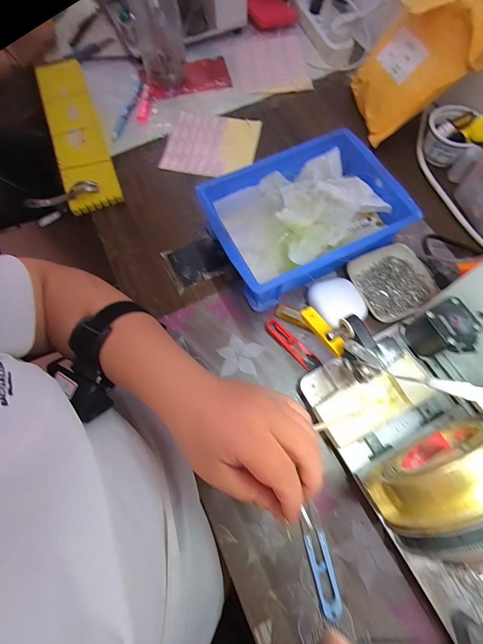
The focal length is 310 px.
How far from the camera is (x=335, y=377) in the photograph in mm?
370

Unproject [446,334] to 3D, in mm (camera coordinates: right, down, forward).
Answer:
(197, 12, 302)

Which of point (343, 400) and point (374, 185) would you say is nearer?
point (343, 400)

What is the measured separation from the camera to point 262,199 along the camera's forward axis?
469 millimetres

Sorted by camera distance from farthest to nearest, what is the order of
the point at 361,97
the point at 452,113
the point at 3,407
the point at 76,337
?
the point at 361,97, the point at 452,113, the point at 76,337, the point at 3,407

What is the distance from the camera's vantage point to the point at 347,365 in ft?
0.955

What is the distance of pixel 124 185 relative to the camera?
519mm

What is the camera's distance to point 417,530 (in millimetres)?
191

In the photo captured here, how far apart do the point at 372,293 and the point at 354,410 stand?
0.161 metres

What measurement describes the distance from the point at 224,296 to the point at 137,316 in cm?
15.8

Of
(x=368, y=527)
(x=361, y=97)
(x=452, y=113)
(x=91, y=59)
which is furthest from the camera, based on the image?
(x=91, y=59)

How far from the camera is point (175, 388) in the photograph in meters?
0.270

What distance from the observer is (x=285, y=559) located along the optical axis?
0.330m

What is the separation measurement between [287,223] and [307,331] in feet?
0.492

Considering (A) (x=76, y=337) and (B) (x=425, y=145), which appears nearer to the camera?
(A) (x=76, y=337)

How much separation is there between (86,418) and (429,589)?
14.44 inches

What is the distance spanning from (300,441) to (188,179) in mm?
485

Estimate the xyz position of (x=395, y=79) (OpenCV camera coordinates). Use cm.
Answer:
(24.0, -37.8, 48.9)

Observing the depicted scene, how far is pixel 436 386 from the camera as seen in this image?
0.230 m

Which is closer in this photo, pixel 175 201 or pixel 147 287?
pixel 147 287

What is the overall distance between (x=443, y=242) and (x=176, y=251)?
39.5 centimetres

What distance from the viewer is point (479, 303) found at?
0.309 meters

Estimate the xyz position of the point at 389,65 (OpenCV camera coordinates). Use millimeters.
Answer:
(231, -402, 492)
